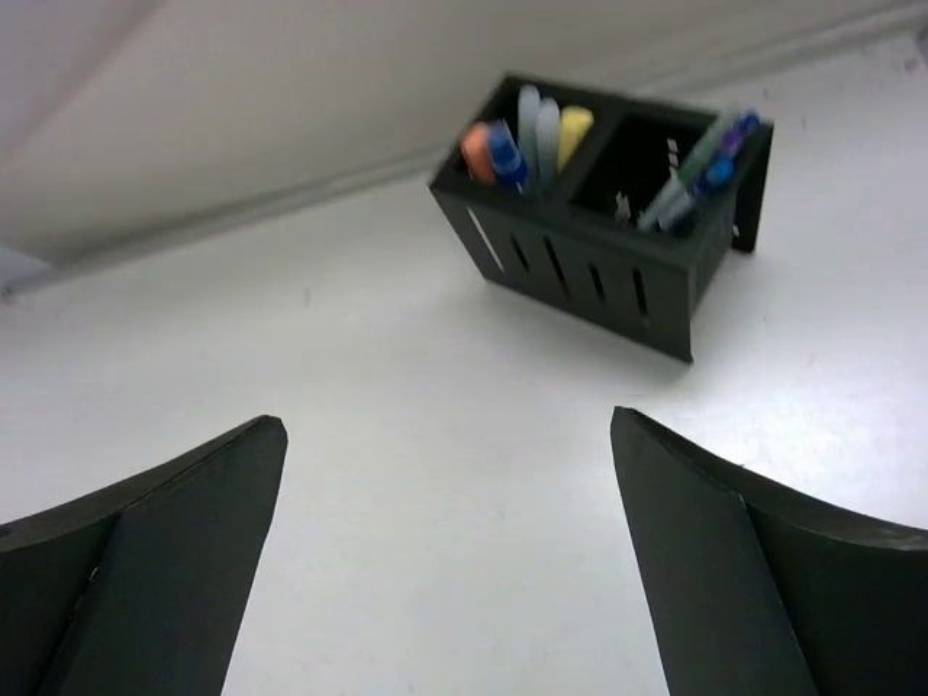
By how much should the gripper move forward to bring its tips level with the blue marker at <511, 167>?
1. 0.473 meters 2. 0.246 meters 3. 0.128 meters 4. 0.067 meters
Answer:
2
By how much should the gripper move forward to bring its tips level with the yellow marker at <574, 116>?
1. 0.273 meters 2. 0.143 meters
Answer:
1
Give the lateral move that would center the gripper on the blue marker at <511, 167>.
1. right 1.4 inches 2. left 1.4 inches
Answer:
1
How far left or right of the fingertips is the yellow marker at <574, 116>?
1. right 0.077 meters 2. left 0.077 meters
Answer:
1
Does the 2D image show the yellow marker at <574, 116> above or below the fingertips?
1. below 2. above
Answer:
2
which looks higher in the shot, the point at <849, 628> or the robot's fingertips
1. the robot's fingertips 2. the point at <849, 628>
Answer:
1
